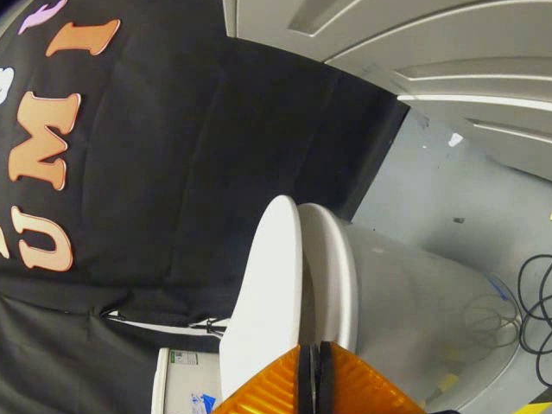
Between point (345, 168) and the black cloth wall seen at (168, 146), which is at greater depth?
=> point (345, 168)
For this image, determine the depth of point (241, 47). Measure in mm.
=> 745
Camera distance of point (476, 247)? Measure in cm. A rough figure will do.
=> 44
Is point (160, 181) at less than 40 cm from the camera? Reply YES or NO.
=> NO
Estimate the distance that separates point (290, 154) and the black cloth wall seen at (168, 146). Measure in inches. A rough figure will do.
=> 17
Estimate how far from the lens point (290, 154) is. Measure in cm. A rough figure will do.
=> 101
